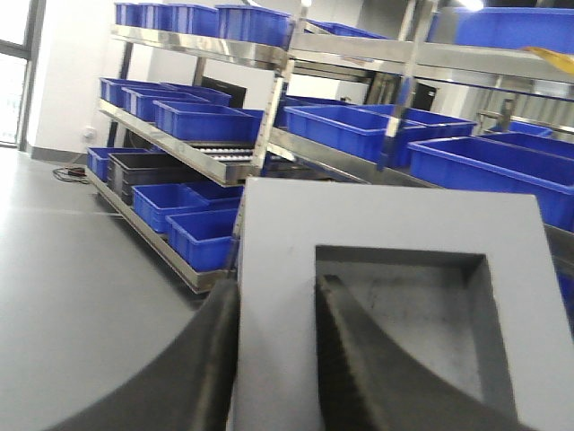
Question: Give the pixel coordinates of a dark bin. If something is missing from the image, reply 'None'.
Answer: 144,165

